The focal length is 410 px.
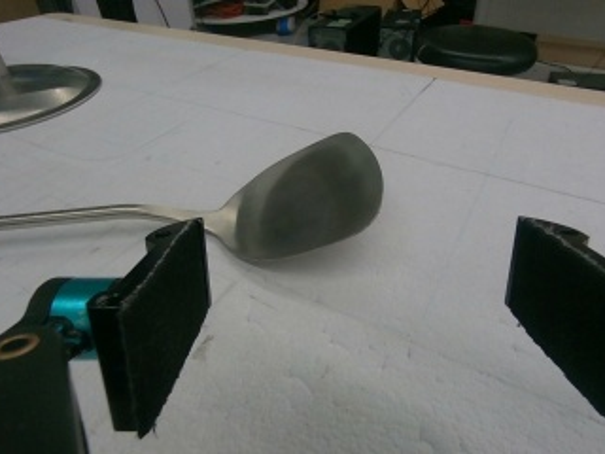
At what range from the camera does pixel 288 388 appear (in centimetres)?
14.0

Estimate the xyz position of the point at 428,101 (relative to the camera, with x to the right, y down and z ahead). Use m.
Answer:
(0.097, -0.096, 0.311)

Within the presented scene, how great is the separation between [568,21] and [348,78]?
1.658 m

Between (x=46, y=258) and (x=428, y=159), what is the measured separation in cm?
21.1

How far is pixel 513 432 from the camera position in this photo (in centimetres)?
12.5

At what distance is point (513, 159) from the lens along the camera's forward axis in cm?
24.3

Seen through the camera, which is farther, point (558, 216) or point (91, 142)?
point (91, 142)

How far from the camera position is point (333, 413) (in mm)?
133

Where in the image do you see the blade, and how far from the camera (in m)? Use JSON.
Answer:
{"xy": [312, 193], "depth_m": 0.176}

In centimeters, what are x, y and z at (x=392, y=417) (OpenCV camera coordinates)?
(2.9, 6.1, 13.1)

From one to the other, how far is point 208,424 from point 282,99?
9.98 inches

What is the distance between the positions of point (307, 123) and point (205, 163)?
80mm

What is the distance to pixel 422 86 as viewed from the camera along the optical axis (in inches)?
13.11

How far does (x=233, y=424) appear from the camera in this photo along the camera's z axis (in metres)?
0.132

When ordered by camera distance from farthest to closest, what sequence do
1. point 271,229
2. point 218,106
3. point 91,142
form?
point 218,106 > point 91,142 > point 271,229

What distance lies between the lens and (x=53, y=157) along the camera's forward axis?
0.884ft

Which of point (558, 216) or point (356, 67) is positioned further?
point (356, 67)

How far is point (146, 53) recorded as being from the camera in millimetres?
432
